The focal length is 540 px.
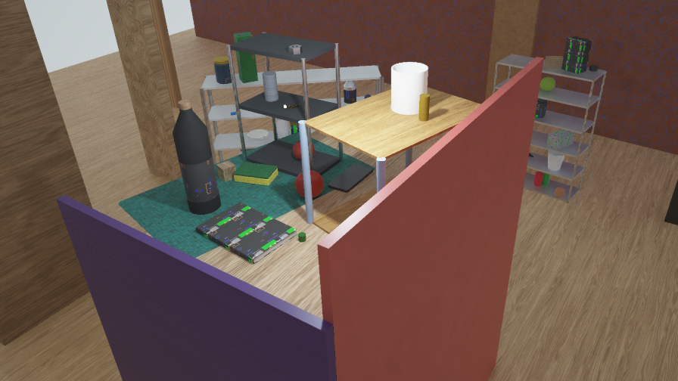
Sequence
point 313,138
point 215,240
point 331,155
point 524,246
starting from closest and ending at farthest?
1. point 215,240
2. point 331,155
3. point 313,138
4. point 524,246

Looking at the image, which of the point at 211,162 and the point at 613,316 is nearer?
the point at 211,162

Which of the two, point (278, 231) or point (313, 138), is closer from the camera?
point (278, 231)

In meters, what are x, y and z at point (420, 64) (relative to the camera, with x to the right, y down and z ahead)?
(0.195, -0.302, 1.295)

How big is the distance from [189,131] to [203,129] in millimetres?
37

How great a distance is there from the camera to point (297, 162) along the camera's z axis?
1.692m

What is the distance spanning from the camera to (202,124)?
1383mm

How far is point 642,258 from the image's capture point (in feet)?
8.377

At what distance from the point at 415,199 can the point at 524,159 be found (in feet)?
2.348

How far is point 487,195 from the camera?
133.9cm

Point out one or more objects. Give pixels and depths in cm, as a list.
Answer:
- block (226,171): 161.3 cm
- phone (350,178): 159.9 cm
- mug (408,87): 125.1 cm
- sponge (256,173): 160.3 cm

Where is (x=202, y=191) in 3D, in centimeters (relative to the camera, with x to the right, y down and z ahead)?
(-36.4, 0.3, 143.9)

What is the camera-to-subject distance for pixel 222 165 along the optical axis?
1628 millimetres

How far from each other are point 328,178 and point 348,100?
107.6cm

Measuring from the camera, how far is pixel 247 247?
1313mm

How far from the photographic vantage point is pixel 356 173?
1.621m

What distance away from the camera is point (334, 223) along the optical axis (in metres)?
1.403

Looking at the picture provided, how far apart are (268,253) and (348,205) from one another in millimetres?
280
